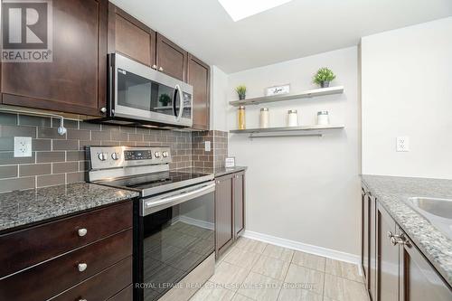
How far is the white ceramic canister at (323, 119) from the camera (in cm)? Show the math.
Edge pixels: (323, 110), (323, 125)
Real span ≈ 15.9 cm
Apparent span = 125 - 110 = 15 px
Focal length ≈ 200 px
Depth = focal length · real span / apparent span = 200 · 15.9 / 15 = 212.0 cm
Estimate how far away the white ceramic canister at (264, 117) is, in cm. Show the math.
Edge pixels: (264, 107), (264, 128)
Real span ≈ 24.8 cm
Apparent span = 128 - 107 = 21 px
Depth = focal length · real span / apparent span = 200 · 24.8 / 21 = 236.2 cm
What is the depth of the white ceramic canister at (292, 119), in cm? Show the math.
Edge pixels: (292, 109), (292, 126)
Real span ≈ 19.3 cm
Apparent span = 126 - 109 = 17 px
Depth = focal length · real span / apparent span = 200 · 19.3 / 17 = 227.1 cm
